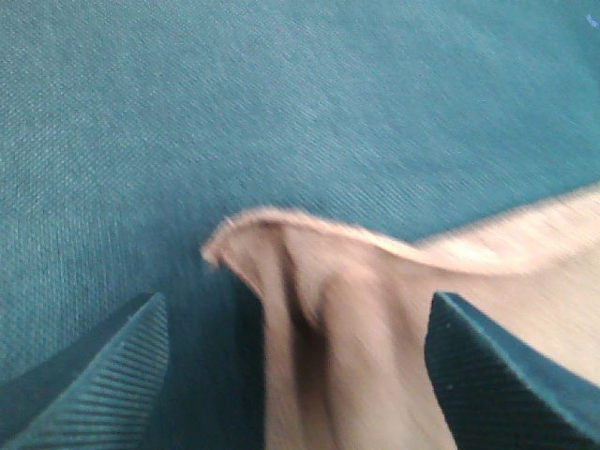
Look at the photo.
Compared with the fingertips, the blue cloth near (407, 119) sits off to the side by 1.9 inches to the right.
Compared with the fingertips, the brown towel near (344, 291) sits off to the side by 0.6 inches to the right.
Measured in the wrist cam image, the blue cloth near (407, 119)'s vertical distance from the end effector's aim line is 1.4 inches up.
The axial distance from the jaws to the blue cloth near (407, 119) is 3.9 inches.
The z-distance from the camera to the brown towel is 5.9 inches.
